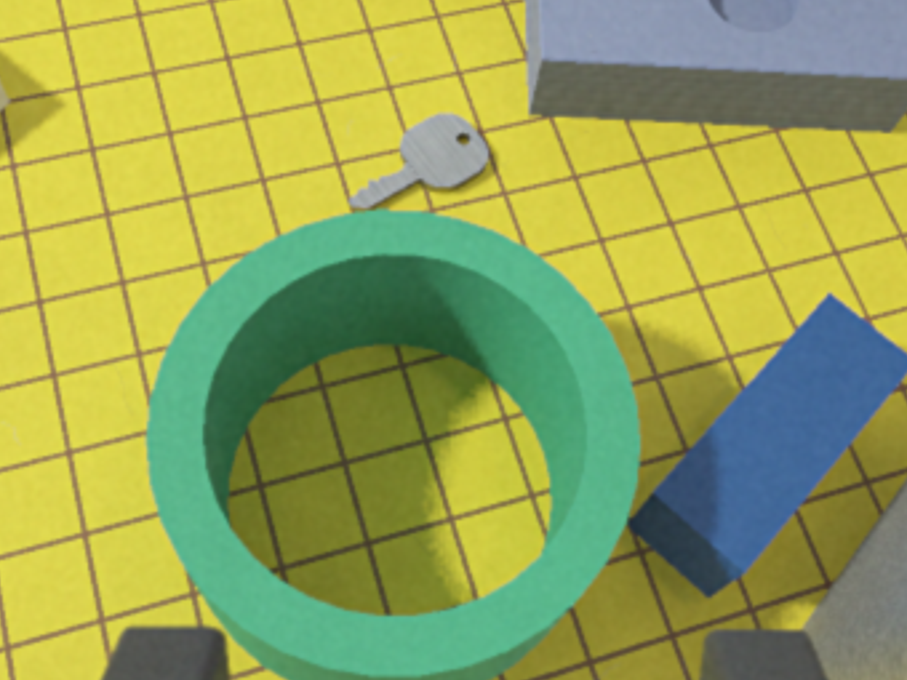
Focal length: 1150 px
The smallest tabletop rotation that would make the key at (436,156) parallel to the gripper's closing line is 36°.
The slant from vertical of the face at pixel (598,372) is 90°.
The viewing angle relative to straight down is 24°.
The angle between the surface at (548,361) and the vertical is 0°.
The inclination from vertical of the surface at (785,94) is 0°.
